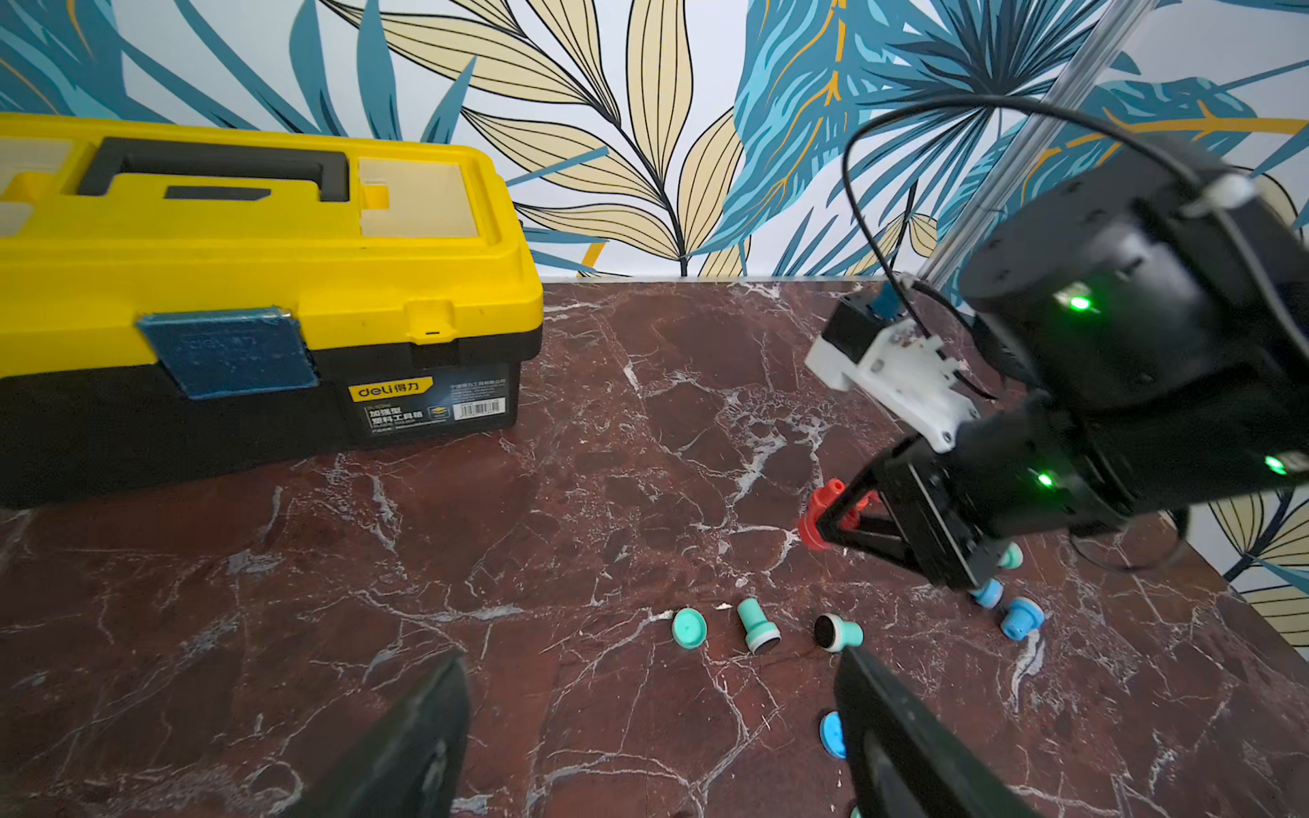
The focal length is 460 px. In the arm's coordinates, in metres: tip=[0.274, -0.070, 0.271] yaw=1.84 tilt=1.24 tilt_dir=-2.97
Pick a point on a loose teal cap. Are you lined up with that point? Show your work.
Loose teal cap: at (689, 628)
Where the gripper would land if it went straight down: (542, 801)
Offset right in the image ~ 0.097 m
Offset up in the image ~ 0.101 m
Image right, in the arm's axes = (cos(yaw), sin(yaw)) = (cos(1.84), sin(1.84)) = (-0.266, 0.964)
Image up, in the arm's axes = (-sin(yaw), cos(yaw)) = (-0.964, -0.266)
Move = offset right * image right + offset up * image up = 0.097 * (-0.266, 0.964) + 0.101 * (-0.964, -0.266) = (-0.123, 0.067) m
Goal = tip + move = (0.274, -0.070) + (-0.123, 0.067) = (0.151, -0.003) m
Distance to move = sqrt((-0.123)**2 + 0.067**2) = 0.140 m
Lined up (within 0.02 m)? 0.140 >= 0.02, so no
